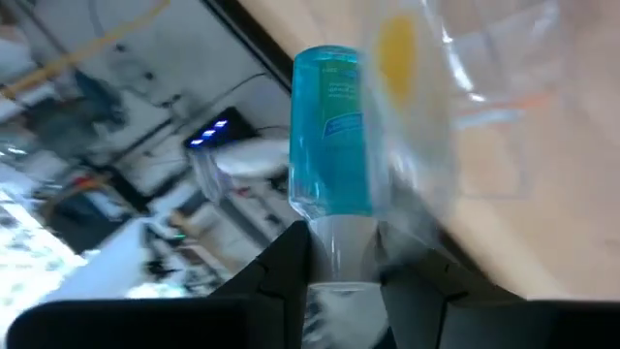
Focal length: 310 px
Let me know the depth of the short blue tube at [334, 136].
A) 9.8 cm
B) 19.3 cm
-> A
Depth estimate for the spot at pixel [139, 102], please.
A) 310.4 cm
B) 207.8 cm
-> A
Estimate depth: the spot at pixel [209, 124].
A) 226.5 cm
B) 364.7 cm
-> A
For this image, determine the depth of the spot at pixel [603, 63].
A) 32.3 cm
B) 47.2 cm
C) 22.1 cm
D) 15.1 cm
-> D
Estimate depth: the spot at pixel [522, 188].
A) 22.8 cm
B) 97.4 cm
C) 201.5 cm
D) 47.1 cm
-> A
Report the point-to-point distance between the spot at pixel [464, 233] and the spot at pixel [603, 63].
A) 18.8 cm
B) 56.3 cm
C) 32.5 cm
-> A
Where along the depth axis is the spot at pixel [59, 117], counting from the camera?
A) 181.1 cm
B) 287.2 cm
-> B
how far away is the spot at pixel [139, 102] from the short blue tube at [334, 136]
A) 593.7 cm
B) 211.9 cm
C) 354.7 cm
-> C
